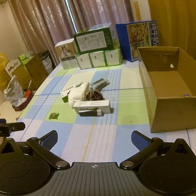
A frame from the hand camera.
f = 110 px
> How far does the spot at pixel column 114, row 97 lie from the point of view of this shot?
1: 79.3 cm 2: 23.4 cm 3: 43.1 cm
3
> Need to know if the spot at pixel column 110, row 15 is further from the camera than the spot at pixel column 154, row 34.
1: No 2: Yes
2
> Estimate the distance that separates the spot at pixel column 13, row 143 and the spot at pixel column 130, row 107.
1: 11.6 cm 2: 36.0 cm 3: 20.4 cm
2
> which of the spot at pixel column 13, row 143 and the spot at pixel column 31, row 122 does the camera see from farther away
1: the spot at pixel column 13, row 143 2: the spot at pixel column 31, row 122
2
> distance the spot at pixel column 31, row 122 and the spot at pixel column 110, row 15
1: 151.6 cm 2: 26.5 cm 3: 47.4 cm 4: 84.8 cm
1
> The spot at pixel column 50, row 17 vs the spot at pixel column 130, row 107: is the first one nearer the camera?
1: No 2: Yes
1
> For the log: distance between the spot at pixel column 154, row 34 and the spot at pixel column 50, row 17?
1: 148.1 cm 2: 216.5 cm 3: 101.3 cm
1
